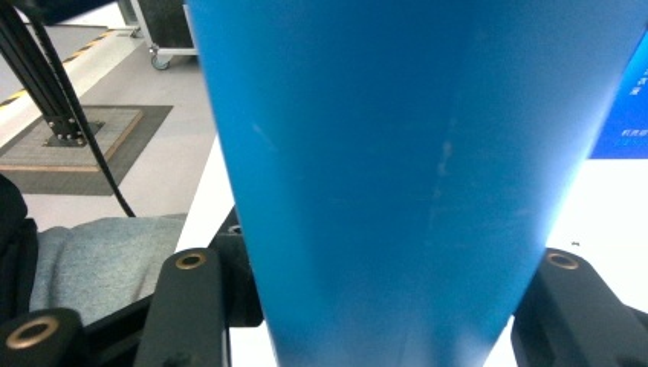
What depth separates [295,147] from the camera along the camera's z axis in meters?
0.04

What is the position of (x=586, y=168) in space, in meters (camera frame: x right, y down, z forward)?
(0.214, -0.011, 0.269)

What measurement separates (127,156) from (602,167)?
1509 millimetres

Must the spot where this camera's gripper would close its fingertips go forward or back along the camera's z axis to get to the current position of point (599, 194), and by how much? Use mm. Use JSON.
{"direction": "forward", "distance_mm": 135}

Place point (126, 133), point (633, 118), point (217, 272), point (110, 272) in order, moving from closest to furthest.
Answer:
point (217, 272), point (633, 118), point (110, 272), point (126, 133)

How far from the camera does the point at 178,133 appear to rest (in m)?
1.49

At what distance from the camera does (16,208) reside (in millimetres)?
303

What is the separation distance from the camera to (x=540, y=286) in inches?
2.62

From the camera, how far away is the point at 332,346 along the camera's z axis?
0.06 m

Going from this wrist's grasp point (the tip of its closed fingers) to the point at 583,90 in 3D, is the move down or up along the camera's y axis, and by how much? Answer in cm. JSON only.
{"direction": "up", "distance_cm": 1.7}

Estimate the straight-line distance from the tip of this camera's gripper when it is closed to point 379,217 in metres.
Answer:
0.07

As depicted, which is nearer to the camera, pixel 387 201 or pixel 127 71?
pixel 387 201

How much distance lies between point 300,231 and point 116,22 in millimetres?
3313

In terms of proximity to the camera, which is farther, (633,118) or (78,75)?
(78,75)

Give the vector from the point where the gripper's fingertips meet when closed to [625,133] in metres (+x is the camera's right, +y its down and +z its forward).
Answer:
(0.224, -0.044, 0.142)

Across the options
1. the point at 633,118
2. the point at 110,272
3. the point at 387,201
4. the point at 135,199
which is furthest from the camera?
the point at 135,199

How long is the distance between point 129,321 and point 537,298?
0.275 feet

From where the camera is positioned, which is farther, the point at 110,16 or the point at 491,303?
the point at 110,16

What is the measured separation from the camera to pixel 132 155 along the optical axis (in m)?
1.37

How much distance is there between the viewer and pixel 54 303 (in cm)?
27.0

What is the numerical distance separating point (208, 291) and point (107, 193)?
50.92 inches

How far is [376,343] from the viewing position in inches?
2.44

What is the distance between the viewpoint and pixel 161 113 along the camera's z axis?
161.8cm

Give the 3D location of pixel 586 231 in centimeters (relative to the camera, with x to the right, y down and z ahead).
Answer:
(17.7, 3.3, 22.2)

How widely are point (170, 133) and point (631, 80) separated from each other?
61.34 inches

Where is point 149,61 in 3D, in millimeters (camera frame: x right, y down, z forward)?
(-1103, -766, 2089)

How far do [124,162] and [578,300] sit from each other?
5.028ft
